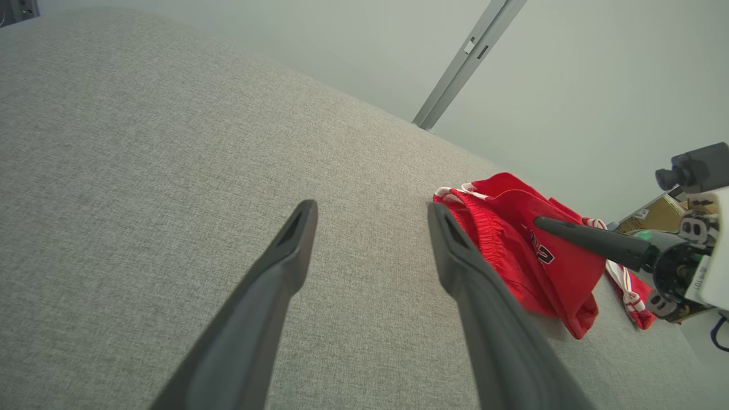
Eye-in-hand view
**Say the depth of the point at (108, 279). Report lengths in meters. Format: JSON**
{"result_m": 0.150}

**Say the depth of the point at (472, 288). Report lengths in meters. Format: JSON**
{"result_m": 0.075}

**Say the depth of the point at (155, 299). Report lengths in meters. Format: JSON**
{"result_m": 0.155}

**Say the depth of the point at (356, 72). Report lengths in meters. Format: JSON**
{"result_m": 0.683}

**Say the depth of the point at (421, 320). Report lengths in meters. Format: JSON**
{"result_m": 0.220}

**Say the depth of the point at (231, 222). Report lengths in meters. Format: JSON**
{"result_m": 0.200}

